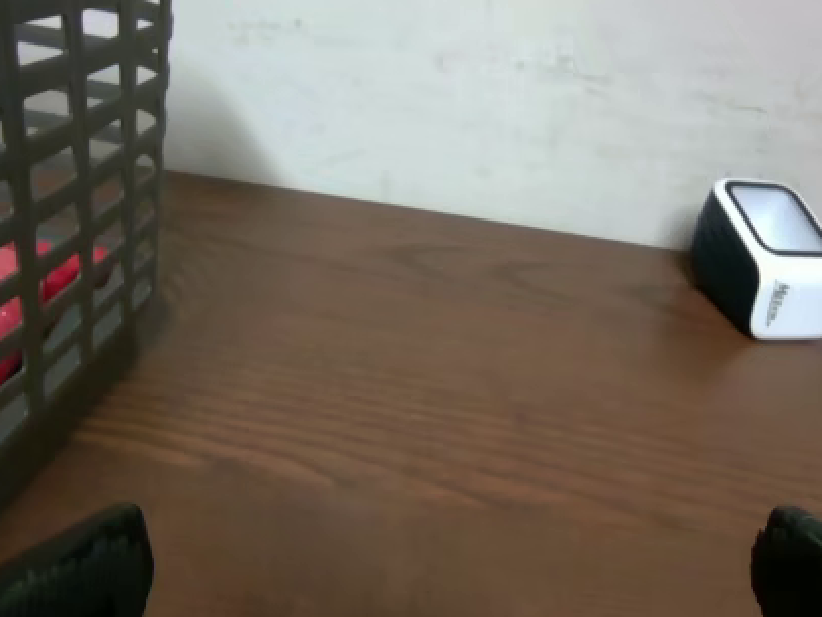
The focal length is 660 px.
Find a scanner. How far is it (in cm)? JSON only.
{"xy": [772, 261], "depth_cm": 46.4}
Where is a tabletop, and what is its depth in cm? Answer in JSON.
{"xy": [505, 452], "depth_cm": 35.0}
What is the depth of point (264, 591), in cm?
26.2
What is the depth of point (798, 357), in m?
0.481
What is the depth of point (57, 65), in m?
0.219
